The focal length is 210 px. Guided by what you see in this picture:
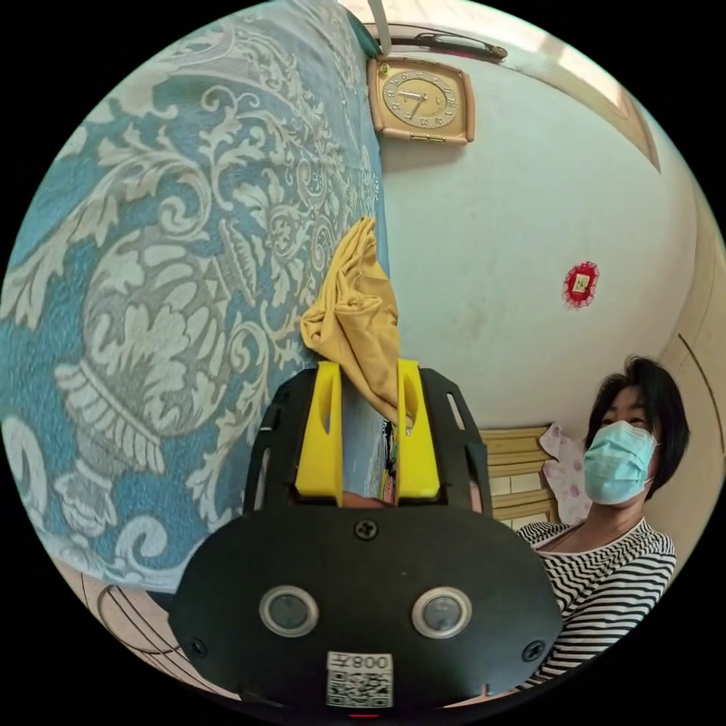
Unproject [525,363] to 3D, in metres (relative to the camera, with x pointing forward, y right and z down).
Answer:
(1.433, 1.283, -0.052)

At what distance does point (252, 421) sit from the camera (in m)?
0.128

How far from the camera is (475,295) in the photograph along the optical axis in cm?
113.4

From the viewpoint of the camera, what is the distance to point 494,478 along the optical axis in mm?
1785

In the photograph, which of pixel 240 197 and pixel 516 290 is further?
pixel 516 290

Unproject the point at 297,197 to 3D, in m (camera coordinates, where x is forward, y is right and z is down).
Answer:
(0.162, -0.067, -0.170)

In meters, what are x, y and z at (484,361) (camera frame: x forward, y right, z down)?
(1.503, 0.918, -0.062)

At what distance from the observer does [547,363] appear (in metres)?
1.378

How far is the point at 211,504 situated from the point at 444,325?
1.431m

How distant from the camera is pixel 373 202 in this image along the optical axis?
1.949 ft

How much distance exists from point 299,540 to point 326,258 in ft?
0.969

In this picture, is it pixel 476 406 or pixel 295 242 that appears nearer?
pixel 295 242

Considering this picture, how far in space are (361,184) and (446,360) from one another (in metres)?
1.360

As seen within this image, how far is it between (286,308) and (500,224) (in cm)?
121.0

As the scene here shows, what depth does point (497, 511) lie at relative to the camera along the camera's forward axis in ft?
5.140

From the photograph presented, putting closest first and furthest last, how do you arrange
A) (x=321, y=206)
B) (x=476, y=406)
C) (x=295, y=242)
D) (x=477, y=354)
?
1. (x=295, y=242)
2. (x=321, y=206)
3. (x=477, y=354)
4. (x=476, y=406)

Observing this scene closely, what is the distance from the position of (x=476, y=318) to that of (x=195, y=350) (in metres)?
1.445

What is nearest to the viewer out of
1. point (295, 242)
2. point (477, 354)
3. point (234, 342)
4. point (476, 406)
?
point (234, 342)

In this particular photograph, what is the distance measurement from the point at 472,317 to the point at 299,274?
1.321 metres

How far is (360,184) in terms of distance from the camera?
0.407 m

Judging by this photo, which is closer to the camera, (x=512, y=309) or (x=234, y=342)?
(x=234, y=342)

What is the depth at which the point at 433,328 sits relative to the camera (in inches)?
53.57

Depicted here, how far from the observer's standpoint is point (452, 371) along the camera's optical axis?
163.2 cm
